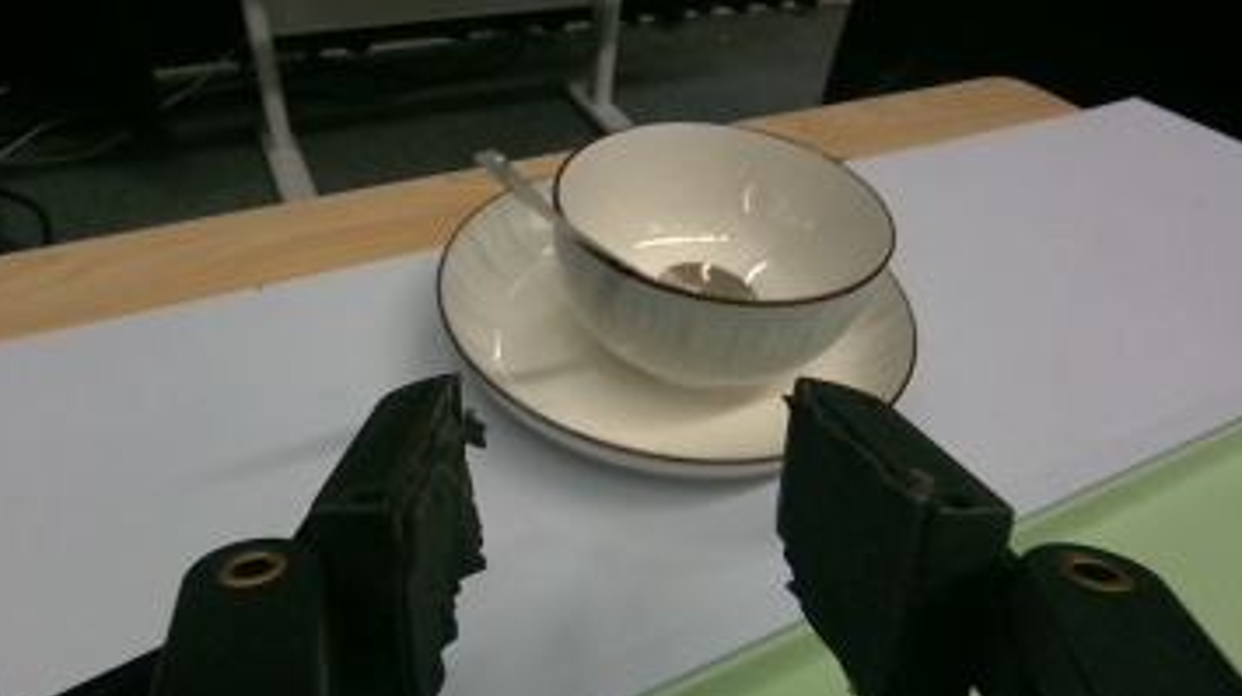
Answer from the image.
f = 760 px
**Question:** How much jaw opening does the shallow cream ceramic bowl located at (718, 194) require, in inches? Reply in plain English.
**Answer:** Width-wise, the shallow cream ceramic bowl located at (718, 194) comes in at 4.2 in.

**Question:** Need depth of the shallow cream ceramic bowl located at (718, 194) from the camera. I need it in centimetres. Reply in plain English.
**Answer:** The camera sees the shallow cream ceramic bowl located at (718, 194) at a depth of 29.5 cm.

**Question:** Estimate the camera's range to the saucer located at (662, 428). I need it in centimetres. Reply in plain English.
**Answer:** In camera coordinates, the saucer located at (662, 428) has a depth of 27.2 cm.

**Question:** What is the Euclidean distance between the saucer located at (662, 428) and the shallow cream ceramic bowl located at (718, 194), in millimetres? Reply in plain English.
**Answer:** As the crow flies, the saucer located at (662, 428) to the shallow cream ceramic bowl located at (718, 194) is 97 mm.

